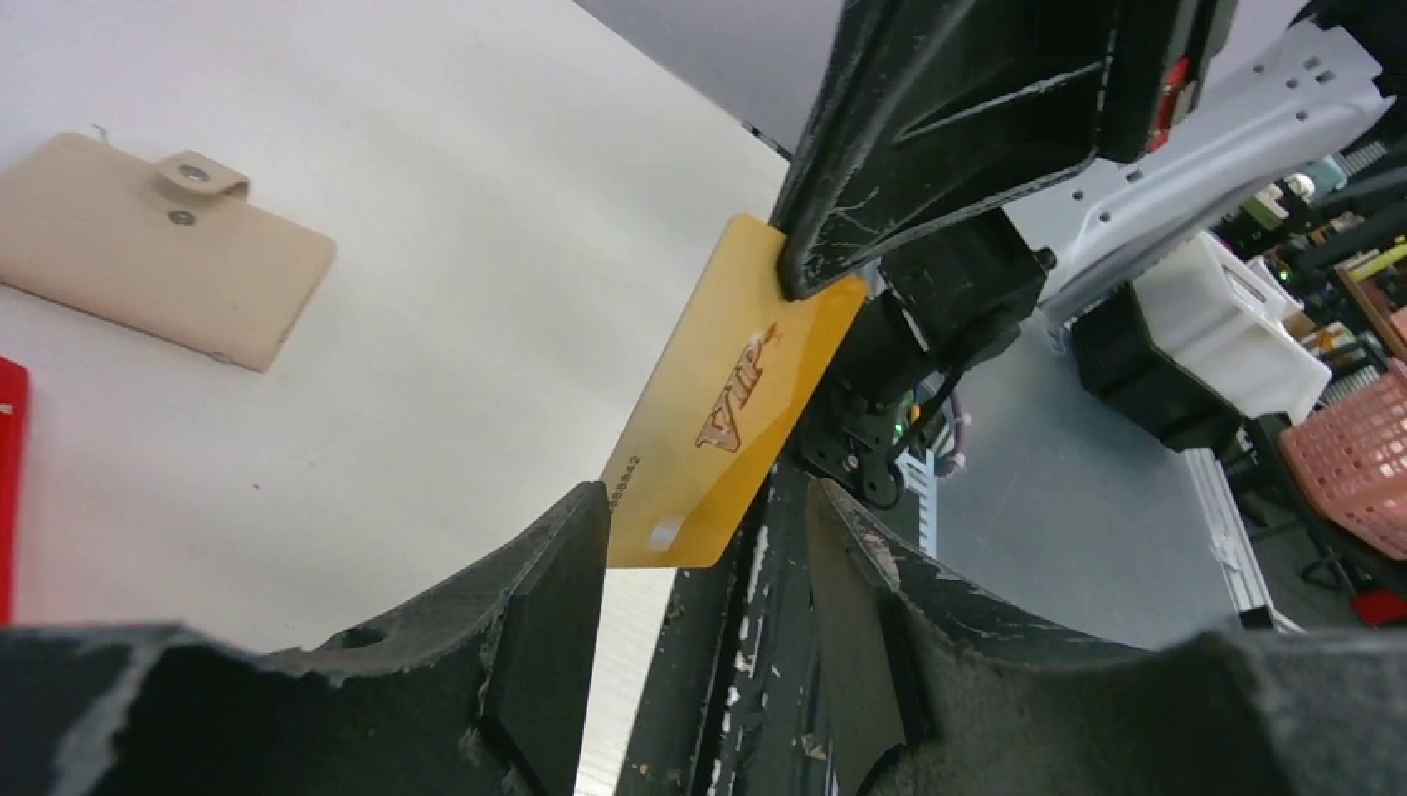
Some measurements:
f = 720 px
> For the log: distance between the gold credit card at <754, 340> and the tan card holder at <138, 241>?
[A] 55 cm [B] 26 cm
[B] 26 cm
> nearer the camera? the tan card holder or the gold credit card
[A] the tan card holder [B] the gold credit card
[B] the gold credit card
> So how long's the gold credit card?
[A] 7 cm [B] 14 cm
[A] 7 cm
